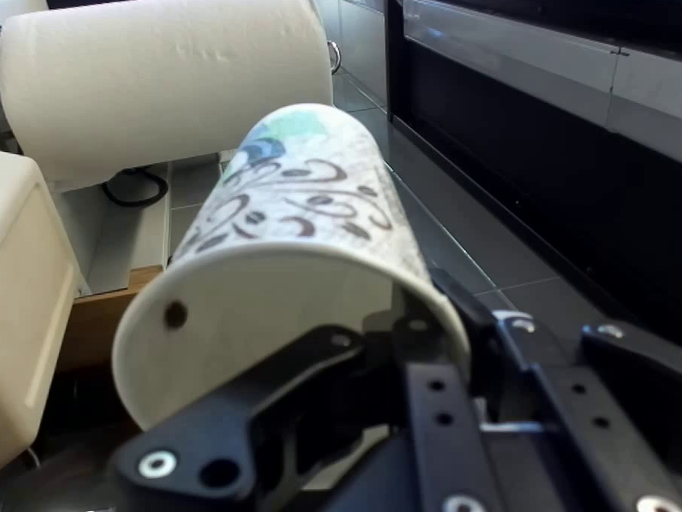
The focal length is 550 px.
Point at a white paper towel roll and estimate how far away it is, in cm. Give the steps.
Pixel: (140, 80)
Opposite edges: (3, 106), (329, 64)
Span in the image = √((329 - 3)² + (106 - 64)²) = 329 px
Real span ≈ 27.7 cm
Distance from the camera = focal length · real span / span in the image = 550 · 27.7 / 329 = 46.3 cm
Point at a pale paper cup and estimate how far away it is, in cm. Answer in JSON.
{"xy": [270, 228], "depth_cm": 12.3}
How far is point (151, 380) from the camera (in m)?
0.15
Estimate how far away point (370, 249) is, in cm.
12.1
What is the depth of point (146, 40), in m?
0.47
